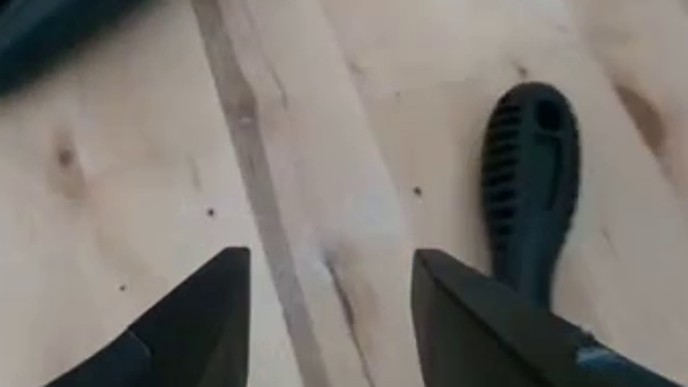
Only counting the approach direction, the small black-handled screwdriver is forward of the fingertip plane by 2.8 inches.
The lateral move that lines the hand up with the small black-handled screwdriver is 2.4 inches right.
